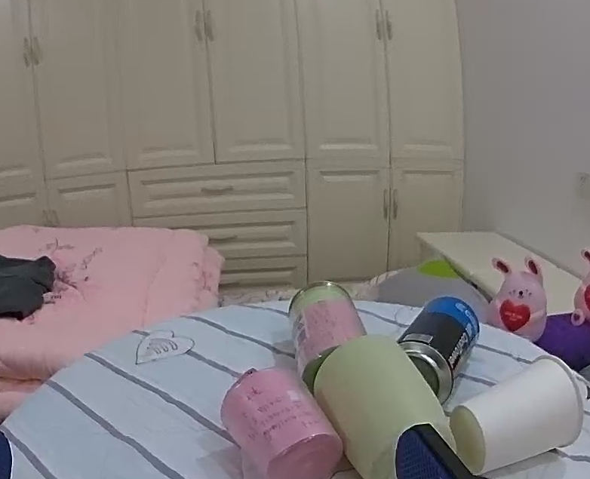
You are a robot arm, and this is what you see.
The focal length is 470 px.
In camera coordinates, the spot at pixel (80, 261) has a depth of 1.20 m.
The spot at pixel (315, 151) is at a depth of 2.06 m.
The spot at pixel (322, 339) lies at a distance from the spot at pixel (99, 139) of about 1.84 m.
